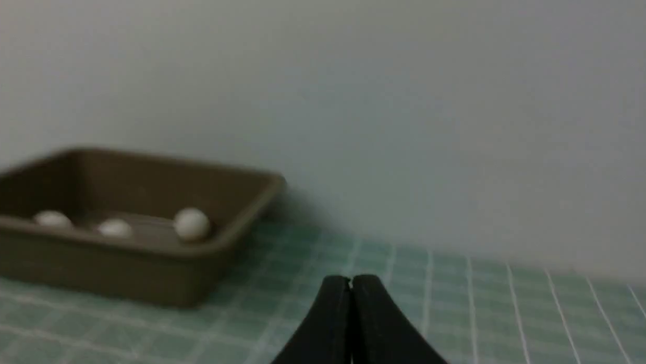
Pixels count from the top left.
Q: What's the distance from my viewpoint to point <634, 181>? Give it in metres. Format: JSON
A: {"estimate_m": 0.531}
Q: I'd like the distance from the camera to point <510, 297>. Give it in metres. Format: JSON
A: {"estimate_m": 0.482}
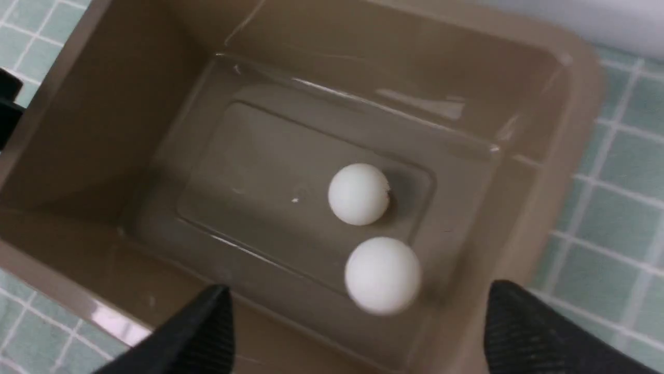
Q: What's the distance from my viewpoint to point <307, 199>? Give it in metres. Format: JSON
A: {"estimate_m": 0.337}
Q: I'd like the distance from the camera to point <74, 138>. Give it in metres. Format: JSON
A: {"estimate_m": 0.305}
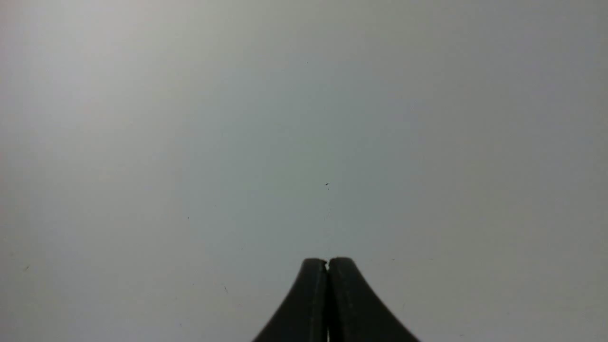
Q: What's the distance from my viewpoint to point <57, 94>? Give it in metres. Format: JSON
A: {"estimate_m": 0.844}
Q: I'd like the distance from the camera to point <544, 309>. Give it in metres. Format: JSON
A: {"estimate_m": 0.583}
